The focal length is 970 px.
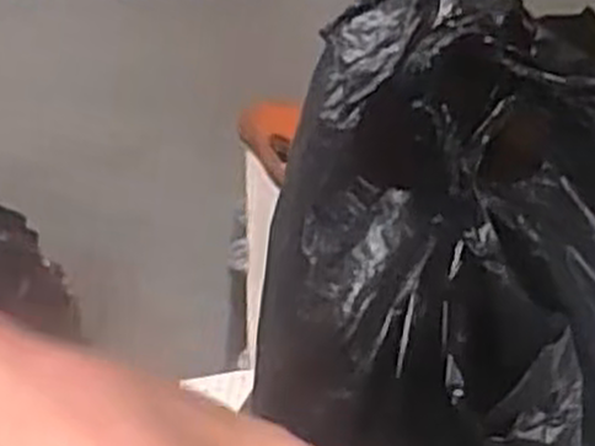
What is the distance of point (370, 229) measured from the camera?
0.42m

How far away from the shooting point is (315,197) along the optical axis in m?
0.41

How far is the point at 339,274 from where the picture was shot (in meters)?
0.42

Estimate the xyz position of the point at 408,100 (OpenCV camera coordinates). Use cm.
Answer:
(4.4, -4.8, 38.1)

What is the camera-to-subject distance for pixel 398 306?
17.03 inches

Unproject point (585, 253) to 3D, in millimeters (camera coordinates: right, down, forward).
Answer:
(139, 14, 451)

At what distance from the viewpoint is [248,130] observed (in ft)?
2.78

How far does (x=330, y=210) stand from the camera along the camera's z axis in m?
0.41

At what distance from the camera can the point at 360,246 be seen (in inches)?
16.46

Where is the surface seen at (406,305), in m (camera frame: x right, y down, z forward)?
(0.050, 0.037, 0.437)

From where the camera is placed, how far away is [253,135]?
84.6 cm

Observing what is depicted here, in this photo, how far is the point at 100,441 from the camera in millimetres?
233
